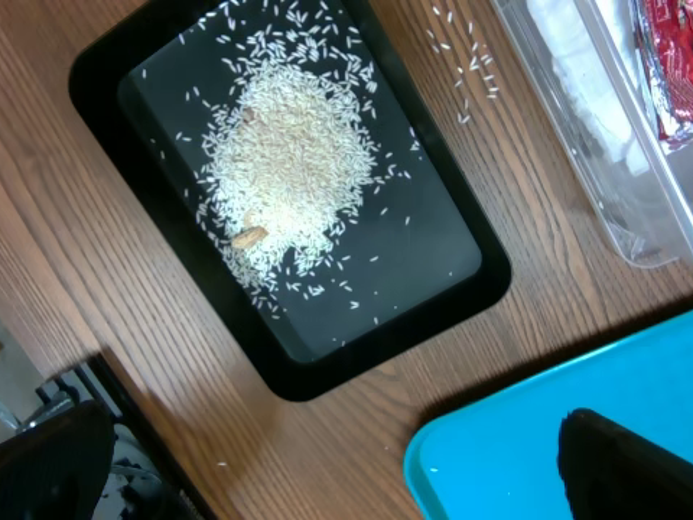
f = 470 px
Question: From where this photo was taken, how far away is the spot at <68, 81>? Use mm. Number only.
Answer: 326

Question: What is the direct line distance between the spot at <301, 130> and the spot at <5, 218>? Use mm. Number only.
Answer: 239

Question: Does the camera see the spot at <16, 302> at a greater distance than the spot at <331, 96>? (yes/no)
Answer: Yes.

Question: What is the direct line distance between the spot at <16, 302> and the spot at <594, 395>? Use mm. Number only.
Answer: 461

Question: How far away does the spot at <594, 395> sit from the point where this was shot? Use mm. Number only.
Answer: 362

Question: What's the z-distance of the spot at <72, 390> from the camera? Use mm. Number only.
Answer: 371

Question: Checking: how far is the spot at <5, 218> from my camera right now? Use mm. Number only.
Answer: 352

